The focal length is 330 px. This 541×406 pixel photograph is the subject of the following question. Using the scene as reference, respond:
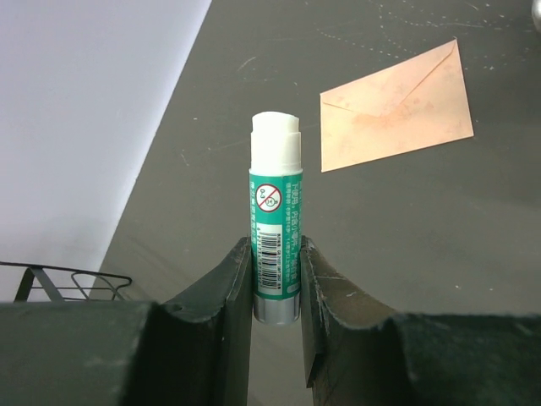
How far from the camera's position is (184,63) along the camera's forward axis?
2.323ft

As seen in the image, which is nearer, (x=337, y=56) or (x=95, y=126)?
(x=337, y=56)

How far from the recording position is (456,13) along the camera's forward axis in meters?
0.349

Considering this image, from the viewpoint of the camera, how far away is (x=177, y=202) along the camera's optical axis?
0.563m

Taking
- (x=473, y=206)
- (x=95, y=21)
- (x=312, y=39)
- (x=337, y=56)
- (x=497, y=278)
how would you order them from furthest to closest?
(x=95, y=21) > (x=312, y=39) > (x=337, y=56) > (x=473, y=206) > (x=497, y=278)

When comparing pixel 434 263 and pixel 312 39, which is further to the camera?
pixel 312 39

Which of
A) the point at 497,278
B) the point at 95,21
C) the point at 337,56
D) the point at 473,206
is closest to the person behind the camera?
the point at 497,278

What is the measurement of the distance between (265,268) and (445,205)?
0.244 metres

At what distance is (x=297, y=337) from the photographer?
13.99 inches

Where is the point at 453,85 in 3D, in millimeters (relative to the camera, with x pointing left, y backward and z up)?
(-179, -328, 119)

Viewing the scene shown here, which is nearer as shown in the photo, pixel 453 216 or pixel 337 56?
pixel 453 216

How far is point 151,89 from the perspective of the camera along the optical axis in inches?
27.07

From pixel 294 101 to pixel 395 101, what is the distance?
0.147 metres

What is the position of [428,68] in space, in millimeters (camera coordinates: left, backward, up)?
(-164, -349, 144)

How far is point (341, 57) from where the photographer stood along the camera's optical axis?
0.431m

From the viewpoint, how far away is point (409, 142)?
340 millimetres

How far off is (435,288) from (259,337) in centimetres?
20.4

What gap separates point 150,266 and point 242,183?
22.8 cm

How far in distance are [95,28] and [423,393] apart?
0.732 meters

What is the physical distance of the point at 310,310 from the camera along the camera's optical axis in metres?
0.088

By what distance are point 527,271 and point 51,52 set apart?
2.349 ft

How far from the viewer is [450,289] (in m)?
0.281

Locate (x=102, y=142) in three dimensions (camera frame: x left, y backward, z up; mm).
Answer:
(339, -645, 120)
